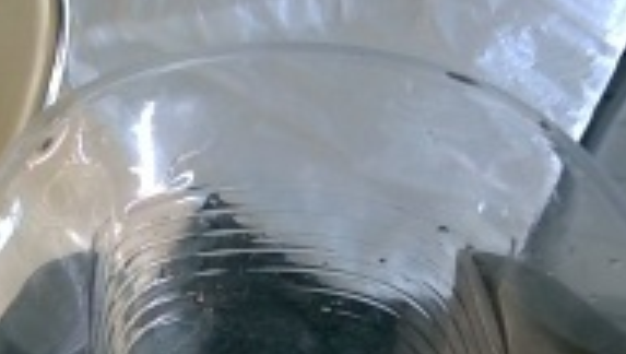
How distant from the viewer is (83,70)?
0.832 ft

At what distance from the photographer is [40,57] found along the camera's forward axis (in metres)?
0.158

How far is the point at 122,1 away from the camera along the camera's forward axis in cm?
22.7

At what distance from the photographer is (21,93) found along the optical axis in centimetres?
15.8
